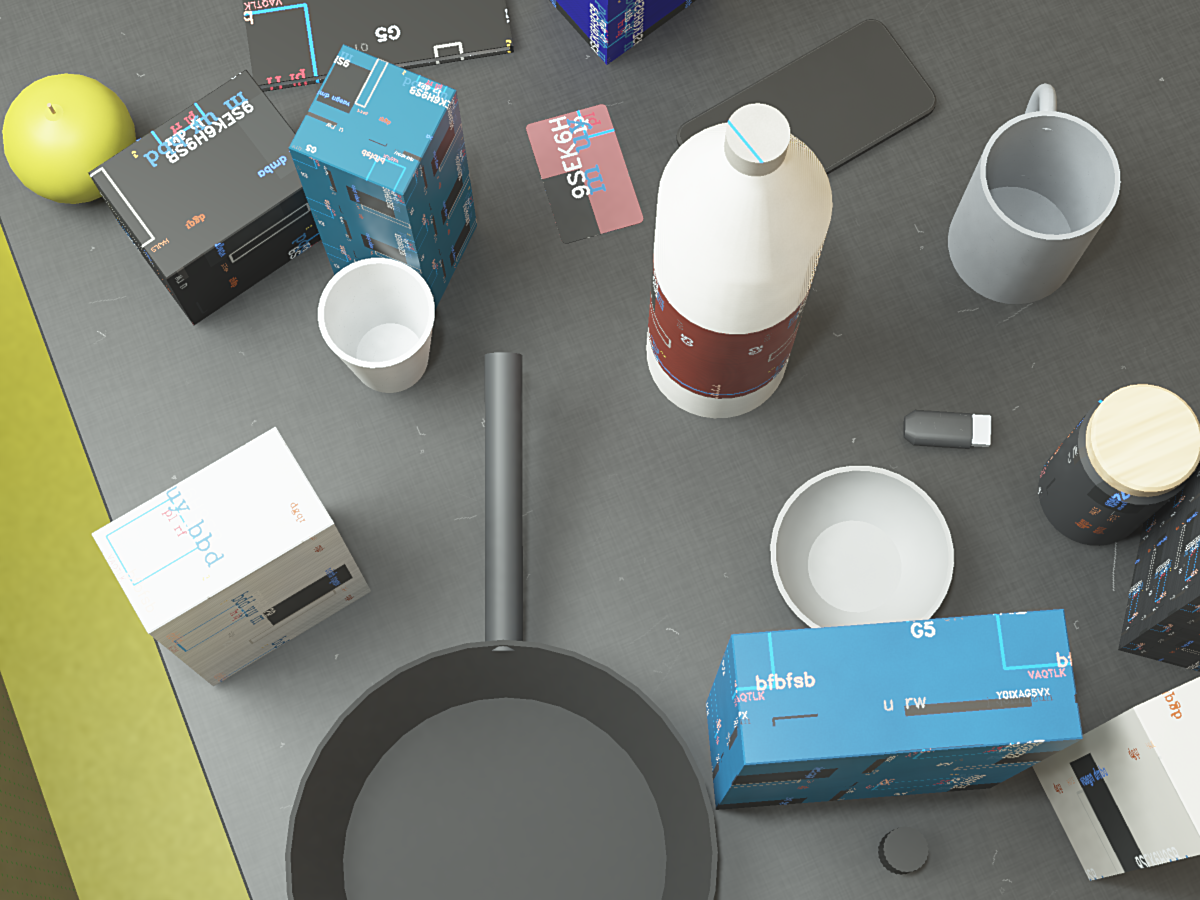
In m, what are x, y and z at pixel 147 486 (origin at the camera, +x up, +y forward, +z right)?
(-0.022, 1.164, -0.276)

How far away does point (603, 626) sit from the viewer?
44.90 inches

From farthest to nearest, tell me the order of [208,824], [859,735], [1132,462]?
1. [208,824]
2. [1132,462]
3. [859,735]

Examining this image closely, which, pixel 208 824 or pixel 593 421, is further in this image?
pixel 208 824

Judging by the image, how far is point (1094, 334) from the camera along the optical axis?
3.911 feet

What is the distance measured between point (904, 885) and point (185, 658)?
1.404ft

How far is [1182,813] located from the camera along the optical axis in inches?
35.40

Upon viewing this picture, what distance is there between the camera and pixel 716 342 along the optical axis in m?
1.043

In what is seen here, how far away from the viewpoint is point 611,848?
3.610 feet

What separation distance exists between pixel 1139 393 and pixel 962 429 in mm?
136

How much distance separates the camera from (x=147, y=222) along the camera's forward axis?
112.4 centimetres

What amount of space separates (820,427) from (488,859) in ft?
1.078

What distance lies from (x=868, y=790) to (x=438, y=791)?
248 mm

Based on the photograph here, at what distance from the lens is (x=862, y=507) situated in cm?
115.1

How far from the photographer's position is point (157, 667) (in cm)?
204.6

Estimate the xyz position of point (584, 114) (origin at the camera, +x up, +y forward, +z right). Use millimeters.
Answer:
(216, 1232, -10)

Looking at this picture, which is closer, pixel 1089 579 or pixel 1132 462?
pixel 1132 462

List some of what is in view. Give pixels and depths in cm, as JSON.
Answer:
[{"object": "bottle", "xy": [734, 261], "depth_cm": 94.4}, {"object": "box", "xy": [233, 560], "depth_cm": 97.5}]
